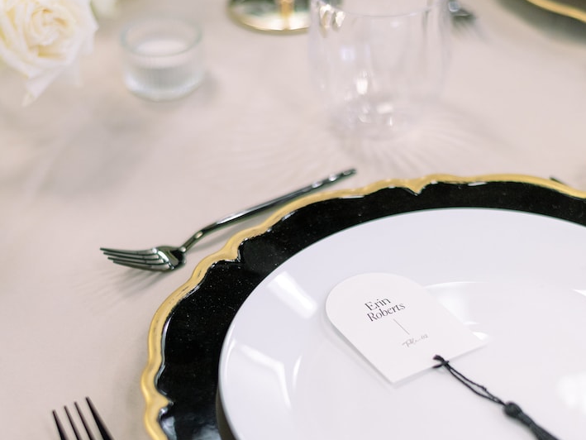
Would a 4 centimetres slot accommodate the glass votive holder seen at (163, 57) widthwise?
no
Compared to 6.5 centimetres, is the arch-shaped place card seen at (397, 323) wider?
no
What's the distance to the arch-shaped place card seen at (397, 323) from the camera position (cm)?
66.9 centimetres
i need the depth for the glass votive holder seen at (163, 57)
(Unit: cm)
85.1 centimetres
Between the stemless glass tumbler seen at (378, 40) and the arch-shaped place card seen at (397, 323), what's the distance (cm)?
22.1 centimetres
